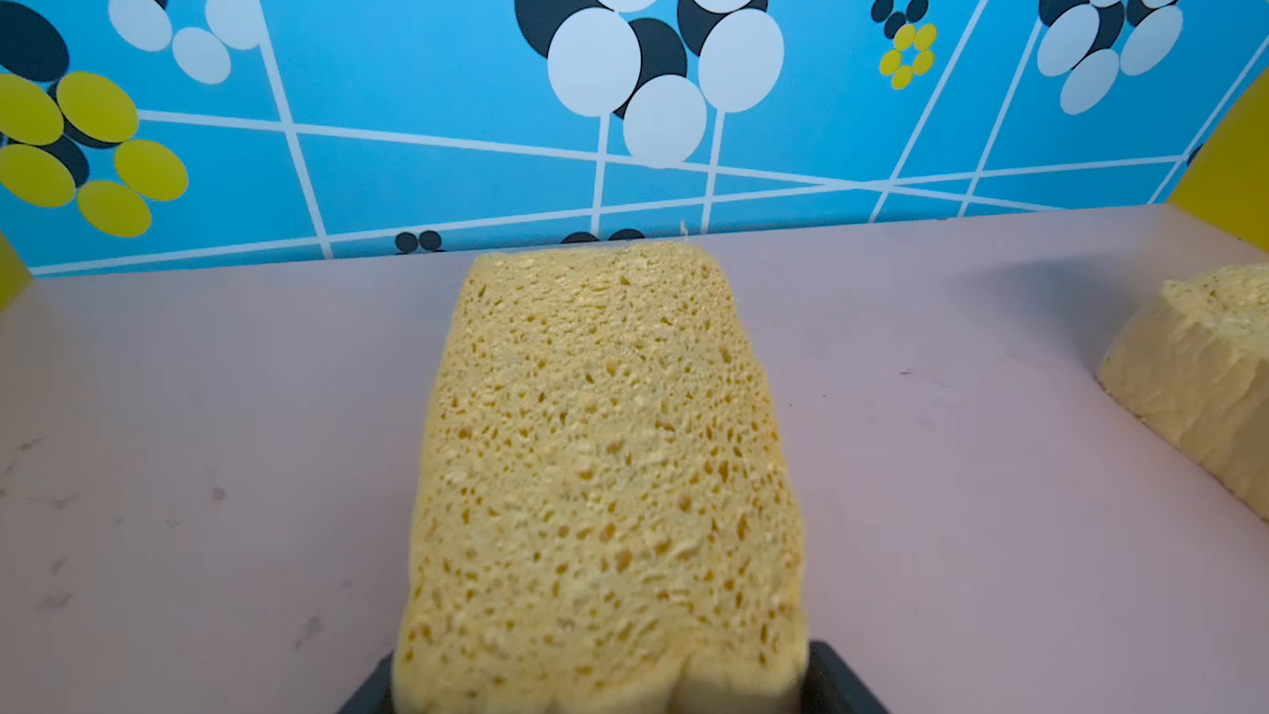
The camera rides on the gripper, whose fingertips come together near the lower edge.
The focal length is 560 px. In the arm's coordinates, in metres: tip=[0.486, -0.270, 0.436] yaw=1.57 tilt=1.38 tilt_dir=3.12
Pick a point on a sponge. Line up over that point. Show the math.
Sponge: at (603, 623)
Spot straight below the gripper: (599, 671)
Offset right in the picture ≈ -0.001 m
Offset up in the picture ≈ -0.004 m
Picture right, in the arm's axes = (cos(yaw), sin(yaw)) = (cos(1.57), sin(1.57)) = (0.001, 1.000)
Picture up, in the arm's axes = (-sin(yaw), cos(yaw)) = (-1.000, 0.001)
Move = offset right × picture right + offset up × picture up = -0.001 × (0.001, 1.000) + (-0.004) × (-1.000, 0.001) = (0.004, -0.001) m
Target = tip + move = (0.486, -0.270) + (0.004, -0.001) = (0.490, -0.271) m
Length of the move = √(0.004² + (-0.001)²) = 0.004 m
Lined up to begin with (within 0.02 m)? 0.004 < 0.02, so yes
